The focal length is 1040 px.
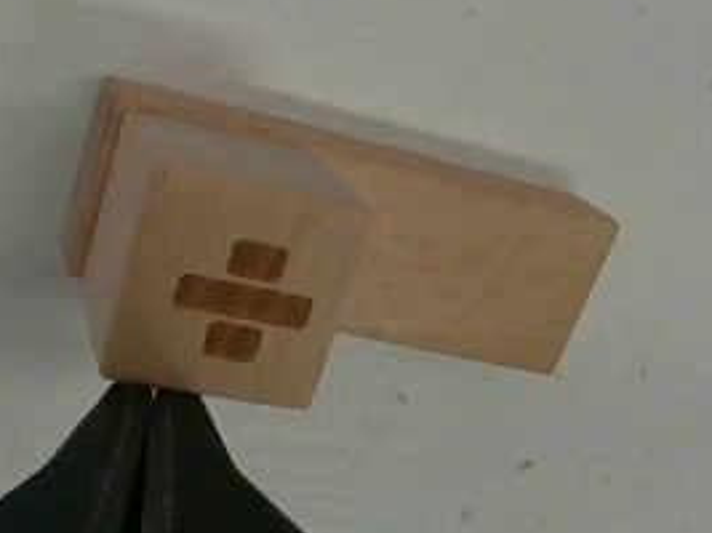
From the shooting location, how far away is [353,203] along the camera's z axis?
0.439 feet

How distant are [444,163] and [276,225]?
5.9 cm

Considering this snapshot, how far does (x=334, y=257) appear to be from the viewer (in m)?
0.134

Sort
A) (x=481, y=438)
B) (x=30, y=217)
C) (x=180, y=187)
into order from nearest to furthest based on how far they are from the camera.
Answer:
(x=180, y=187)
(x=30, y=217)
(x=481, y=438)

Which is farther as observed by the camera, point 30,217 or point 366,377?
point 366,377

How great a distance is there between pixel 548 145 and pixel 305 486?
78 mm

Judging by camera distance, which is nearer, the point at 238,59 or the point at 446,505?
the point at 238,59

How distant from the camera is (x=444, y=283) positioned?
0.178m

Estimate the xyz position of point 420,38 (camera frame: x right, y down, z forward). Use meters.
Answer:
(0.010, -0.038, 0.176)

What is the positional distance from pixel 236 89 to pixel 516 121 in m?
0.051

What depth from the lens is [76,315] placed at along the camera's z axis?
0.173m

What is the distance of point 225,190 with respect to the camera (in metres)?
0.126

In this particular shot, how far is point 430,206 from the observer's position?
0.172 metres

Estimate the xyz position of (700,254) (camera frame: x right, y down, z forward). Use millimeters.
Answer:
(65, -2, 212)

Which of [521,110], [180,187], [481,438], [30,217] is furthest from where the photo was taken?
[481,438]

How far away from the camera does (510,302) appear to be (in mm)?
184

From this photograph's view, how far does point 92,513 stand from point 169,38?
91 mm

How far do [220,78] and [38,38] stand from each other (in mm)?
30

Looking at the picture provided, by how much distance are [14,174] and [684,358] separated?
13.7 cm

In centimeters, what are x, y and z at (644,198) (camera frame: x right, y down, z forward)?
(5.2, -1.2, 20.2)

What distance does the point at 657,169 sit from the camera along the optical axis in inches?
7.90

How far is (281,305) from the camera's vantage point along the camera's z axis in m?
0.134

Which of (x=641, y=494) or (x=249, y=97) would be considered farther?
(x=641, y=494)
